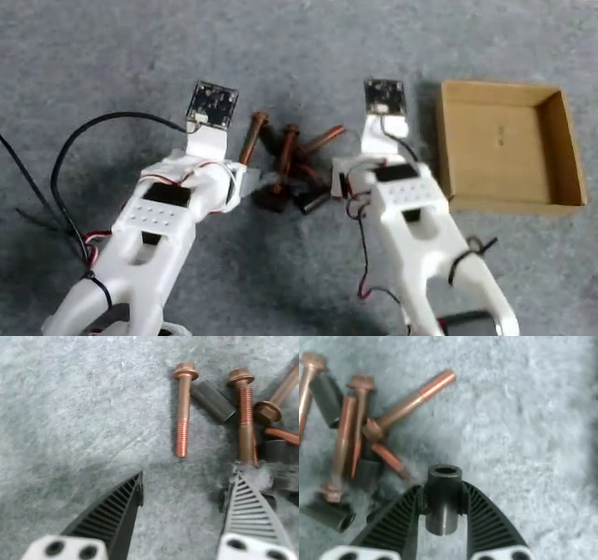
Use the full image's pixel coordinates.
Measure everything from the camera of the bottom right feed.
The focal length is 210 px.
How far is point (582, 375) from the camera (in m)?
0.145
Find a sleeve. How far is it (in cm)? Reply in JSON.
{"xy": [441, 514], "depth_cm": 11.5}
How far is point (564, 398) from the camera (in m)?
0.146
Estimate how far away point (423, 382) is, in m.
0.154
